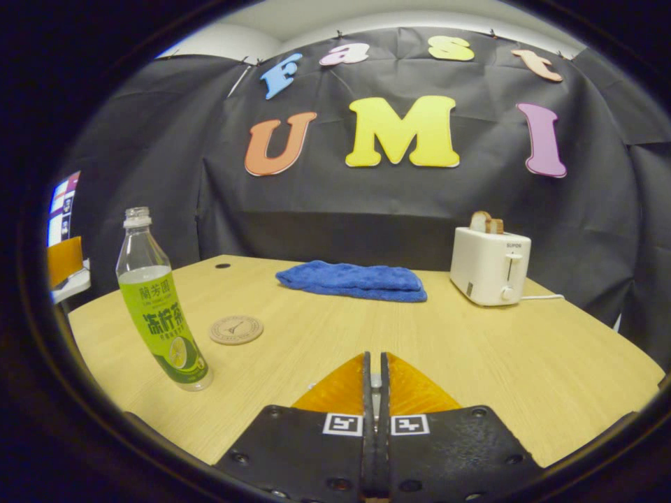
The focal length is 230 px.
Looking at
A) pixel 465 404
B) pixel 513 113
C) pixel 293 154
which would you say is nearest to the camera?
pixel 465 404

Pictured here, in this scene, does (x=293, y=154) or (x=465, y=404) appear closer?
(x=465, y=404)

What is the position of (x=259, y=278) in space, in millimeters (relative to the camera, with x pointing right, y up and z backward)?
(-214, -82, -591)

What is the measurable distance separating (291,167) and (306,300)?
534 millimetres

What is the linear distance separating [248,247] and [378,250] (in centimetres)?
52.0

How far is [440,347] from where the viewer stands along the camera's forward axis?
10.39 inches

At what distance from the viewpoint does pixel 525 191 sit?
1.445 ft

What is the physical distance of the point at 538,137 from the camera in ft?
1.156

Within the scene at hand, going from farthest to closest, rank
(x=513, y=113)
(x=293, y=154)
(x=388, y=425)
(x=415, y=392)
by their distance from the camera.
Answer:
(x=293, y=154) → (x=513, y=113) → (x=415, y=392) → (x=388, y=425)

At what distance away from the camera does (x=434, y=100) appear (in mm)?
499

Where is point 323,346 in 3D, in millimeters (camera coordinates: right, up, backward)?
(-21, -151, -287)

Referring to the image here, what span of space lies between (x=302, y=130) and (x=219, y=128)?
1.726 ft

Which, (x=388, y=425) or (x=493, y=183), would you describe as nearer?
(x=388, y=425)

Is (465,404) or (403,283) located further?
(403,283)

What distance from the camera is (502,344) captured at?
0.233m

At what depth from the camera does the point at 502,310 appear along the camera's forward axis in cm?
34.1

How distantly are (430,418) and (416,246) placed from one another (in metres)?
0.605

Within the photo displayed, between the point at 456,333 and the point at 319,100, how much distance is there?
93.0cm

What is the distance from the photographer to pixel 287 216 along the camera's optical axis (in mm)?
750

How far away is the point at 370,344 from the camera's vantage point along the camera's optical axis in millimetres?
291

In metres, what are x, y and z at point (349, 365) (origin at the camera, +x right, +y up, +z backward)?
(0.005, -0.080, -0.121)

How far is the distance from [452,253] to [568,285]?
462 millimetres

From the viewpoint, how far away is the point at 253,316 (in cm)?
37.3
